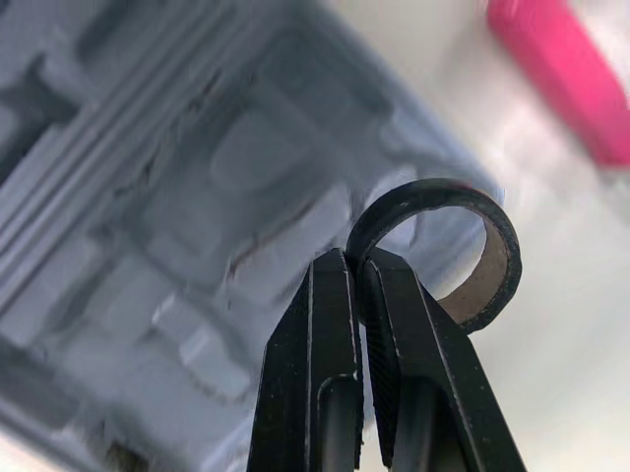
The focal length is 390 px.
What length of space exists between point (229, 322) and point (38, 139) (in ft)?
0.313

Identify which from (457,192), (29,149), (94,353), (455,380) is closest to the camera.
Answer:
(455,380)

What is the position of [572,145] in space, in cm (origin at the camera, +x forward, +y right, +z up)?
(15.3, 10.3, 3.7)

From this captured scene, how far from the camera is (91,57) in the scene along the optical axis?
12.8 centimetres

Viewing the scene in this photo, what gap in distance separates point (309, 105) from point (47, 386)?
15.7cm

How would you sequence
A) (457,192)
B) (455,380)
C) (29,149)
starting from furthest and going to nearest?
(29,149)
(457,192)
(455,380)

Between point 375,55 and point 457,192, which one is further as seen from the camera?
point 375,55

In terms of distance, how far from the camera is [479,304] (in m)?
0.092

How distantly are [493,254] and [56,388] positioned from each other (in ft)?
0.578

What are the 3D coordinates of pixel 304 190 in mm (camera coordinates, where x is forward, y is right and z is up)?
(146, -4, 18)

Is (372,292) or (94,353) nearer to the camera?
(372,292)

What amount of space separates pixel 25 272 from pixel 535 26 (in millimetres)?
201

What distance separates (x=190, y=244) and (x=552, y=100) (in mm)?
148

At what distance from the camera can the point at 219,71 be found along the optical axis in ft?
0.415

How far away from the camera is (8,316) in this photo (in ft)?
0.468

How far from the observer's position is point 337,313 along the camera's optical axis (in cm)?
6.7

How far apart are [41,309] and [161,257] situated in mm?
48

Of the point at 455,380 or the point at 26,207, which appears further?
the point at 26,207

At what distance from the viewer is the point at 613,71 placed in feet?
0.477

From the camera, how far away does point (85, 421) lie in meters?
0.163

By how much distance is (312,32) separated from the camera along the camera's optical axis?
131 millimetres

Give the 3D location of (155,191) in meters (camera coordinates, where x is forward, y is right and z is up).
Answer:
(0.138, -0.058, 0.017)

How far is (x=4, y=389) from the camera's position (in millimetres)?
153
